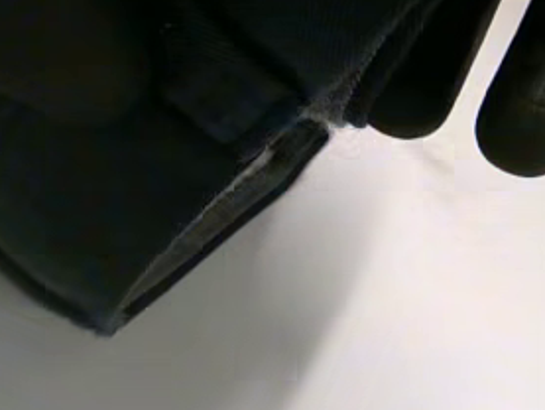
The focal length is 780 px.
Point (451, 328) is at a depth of 259 millimetres.
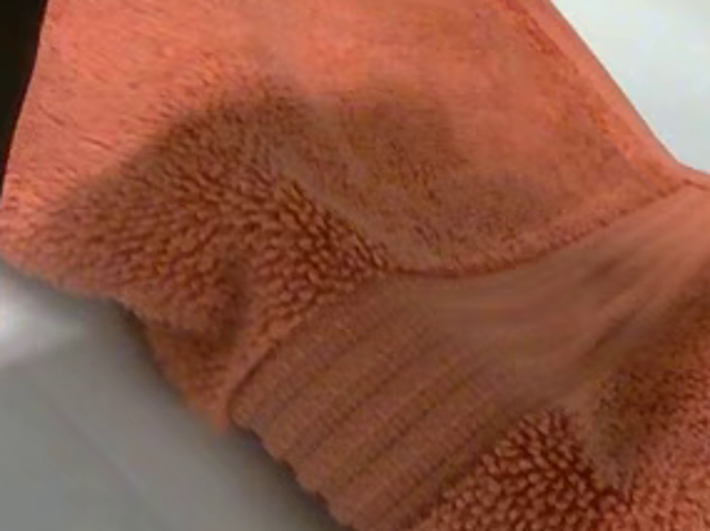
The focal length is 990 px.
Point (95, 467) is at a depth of 151 millimetres.
